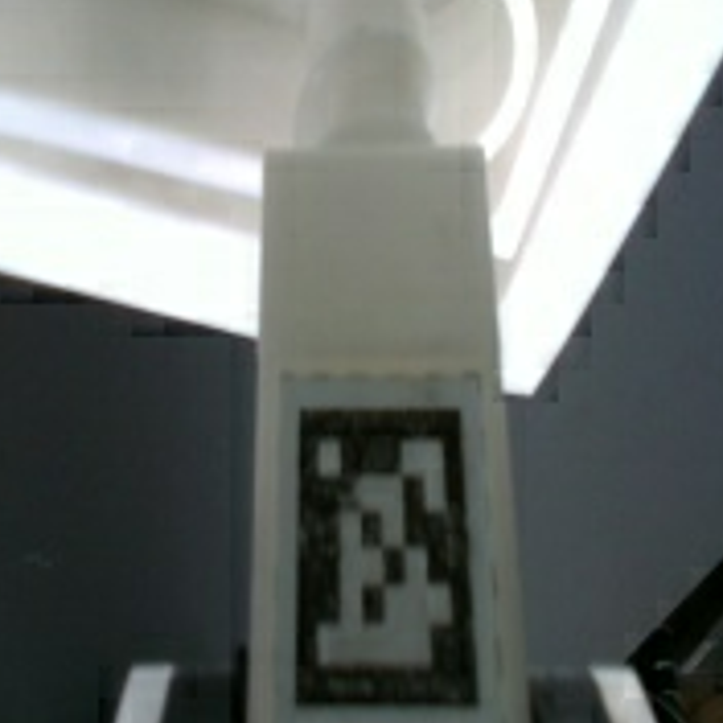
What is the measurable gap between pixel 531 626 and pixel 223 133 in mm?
233

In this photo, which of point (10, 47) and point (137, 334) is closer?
point (10, 47)

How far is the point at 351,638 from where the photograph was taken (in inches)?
2.77

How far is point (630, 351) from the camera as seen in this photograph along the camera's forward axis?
0.707 ft

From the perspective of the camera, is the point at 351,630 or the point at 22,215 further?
the point at 22,215

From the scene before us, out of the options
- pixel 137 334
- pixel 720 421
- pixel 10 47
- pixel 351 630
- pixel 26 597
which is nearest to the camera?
pixel 351 630

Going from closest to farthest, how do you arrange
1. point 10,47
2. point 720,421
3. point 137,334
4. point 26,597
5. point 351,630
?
point 351,630 < point 10,47 < point 137,334 < point 720,421 < point 26,597

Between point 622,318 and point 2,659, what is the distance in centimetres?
28.8

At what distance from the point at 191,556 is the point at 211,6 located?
0.530 ft

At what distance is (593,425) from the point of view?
0.23m

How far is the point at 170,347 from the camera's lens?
0.664ft

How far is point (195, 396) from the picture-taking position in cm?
21.5

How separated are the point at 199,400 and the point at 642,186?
0.14 meters

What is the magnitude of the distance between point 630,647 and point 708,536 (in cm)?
6.7

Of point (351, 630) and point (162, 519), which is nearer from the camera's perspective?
point (351, 630)

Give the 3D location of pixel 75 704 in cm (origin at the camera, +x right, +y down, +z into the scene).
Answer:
(-15.1, 10.2, 33.8)

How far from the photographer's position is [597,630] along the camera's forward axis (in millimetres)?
319

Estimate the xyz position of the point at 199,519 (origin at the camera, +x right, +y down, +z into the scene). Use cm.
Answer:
(-6.4, 3.5, 25.4)

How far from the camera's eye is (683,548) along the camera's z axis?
283mm

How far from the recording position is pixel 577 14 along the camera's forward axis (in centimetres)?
12.4

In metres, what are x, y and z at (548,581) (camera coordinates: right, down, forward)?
(0.083, 0.055, 0.292)

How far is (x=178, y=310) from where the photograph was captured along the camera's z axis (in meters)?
0.15

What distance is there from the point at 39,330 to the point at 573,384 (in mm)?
172
